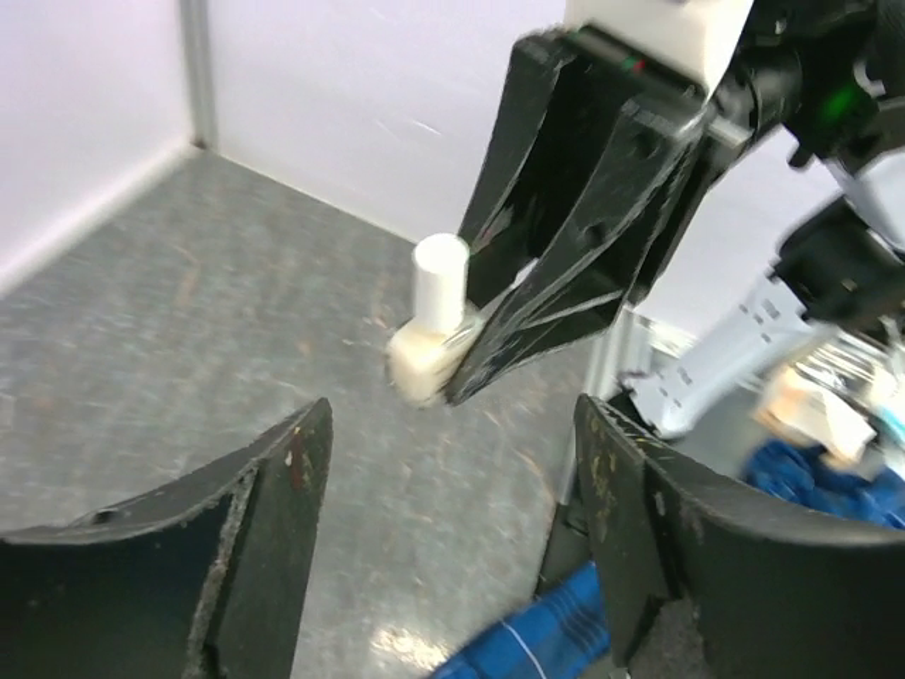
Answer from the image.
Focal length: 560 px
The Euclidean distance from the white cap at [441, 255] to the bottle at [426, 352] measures 4 centimeters.
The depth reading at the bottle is 19 centimeters.
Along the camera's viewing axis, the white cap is 17 centimeters out.
